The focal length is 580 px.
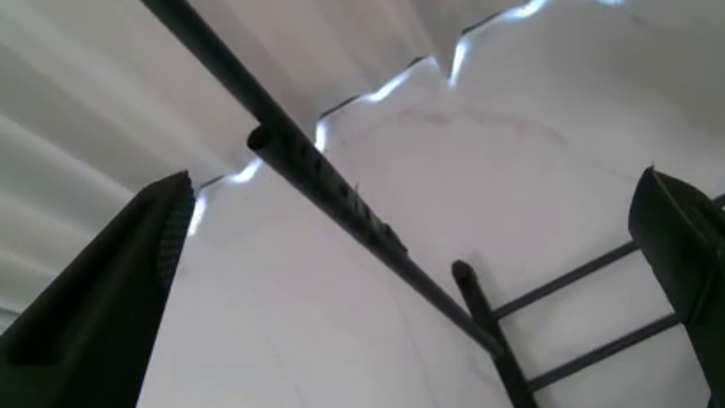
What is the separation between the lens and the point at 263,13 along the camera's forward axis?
4.020 feet

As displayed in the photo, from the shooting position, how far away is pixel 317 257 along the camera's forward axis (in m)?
1.32

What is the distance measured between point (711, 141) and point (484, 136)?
43.9 centimetres

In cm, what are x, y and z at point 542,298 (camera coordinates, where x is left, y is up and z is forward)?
(-33.3, -17.3, 105.0)

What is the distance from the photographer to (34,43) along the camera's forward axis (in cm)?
110.9

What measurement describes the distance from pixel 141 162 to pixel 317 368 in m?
0.67

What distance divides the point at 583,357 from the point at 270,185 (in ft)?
2.84

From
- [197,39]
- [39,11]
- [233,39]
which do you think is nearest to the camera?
[197,39]

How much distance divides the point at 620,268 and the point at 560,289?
0.360 ft

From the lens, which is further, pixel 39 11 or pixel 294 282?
pixel 294 282

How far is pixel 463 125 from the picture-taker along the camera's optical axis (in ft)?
4.32

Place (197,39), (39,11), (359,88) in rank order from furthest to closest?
(359,88) > (39,11) > (197,39)

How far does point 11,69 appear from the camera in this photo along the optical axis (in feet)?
3.70

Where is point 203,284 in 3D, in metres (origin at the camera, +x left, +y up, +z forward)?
(0.396, -0.201, 1.438)

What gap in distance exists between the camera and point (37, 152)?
1.25m

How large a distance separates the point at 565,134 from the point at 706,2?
41.0 centimetres

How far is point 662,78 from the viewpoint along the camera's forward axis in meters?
1.16

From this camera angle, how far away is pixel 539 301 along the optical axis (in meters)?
1.05

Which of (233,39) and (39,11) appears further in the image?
(233,39)

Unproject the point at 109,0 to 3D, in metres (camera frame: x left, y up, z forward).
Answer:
(0.475, 0.383, 1.080)

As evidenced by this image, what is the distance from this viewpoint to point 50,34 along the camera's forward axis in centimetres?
110.3

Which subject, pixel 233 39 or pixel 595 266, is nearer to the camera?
pixel 595 266

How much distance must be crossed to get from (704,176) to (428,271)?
0.54 metres
